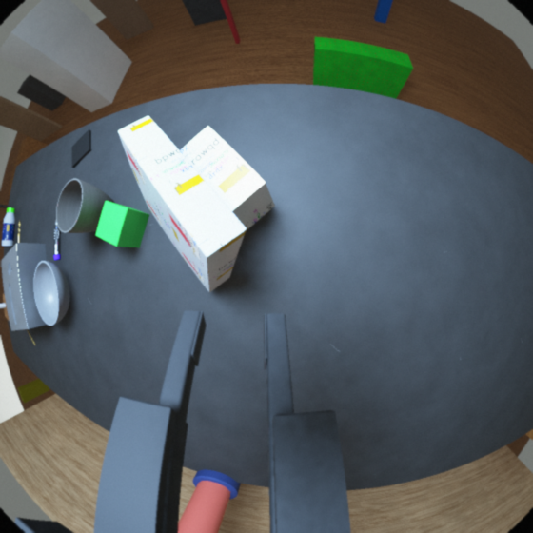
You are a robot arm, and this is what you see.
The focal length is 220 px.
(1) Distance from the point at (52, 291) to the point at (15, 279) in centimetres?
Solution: 9.9 cm.
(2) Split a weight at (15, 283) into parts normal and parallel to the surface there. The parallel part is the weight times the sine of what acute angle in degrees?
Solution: 1°.
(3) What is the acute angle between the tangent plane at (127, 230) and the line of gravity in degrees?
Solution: 0°.
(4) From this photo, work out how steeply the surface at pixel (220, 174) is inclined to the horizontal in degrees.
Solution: 0°.
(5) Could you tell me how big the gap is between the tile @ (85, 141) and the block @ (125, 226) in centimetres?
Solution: 18.4 cm.
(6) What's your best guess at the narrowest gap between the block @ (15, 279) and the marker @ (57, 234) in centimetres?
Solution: 6.5 cm.
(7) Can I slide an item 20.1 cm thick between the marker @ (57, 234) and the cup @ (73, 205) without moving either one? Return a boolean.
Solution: False
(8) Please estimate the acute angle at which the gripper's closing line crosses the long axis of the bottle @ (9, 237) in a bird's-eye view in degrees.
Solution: 88°.
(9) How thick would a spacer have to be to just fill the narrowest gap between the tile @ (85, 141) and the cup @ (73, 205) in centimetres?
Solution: 12.6 cm.
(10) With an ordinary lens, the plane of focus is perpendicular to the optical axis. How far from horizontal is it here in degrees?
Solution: 8°.
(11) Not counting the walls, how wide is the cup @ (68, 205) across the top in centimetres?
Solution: 7.1 cm.
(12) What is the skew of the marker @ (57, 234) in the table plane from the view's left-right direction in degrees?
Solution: 86°.
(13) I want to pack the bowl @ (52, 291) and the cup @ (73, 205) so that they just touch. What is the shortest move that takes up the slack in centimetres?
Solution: 10.2 cm.
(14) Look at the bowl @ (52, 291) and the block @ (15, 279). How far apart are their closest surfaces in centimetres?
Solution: 0.7 cm.
